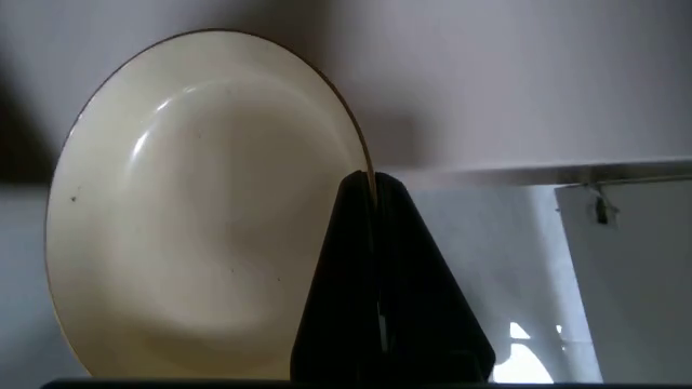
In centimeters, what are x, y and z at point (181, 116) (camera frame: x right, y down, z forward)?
(-8.1, -3.9, 17.6)

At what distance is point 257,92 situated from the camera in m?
0.167

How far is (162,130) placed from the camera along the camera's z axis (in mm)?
178

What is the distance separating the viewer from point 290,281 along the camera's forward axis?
0.578 ft

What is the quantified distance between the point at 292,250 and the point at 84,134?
4.45 inches

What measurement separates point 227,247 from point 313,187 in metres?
0.056

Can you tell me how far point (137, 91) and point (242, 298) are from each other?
113 mm

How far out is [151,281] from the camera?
177 millimetres

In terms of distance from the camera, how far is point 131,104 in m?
0.171

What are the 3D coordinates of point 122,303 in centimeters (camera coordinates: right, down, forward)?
(-10.6, 5.2, 16.9)

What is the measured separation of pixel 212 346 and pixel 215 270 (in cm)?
3.6

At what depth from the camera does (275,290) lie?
17.8cm

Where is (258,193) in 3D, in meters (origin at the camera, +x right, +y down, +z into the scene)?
(-0.043, 0.000, 0.178)

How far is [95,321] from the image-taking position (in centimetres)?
15.9

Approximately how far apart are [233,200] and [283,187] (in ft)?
0.090

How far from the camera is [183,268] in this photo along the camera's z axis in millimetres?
180

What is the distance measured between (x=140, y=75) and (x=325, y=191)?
0.337ft

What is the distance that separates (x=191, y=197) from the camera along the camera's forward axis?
179 mm
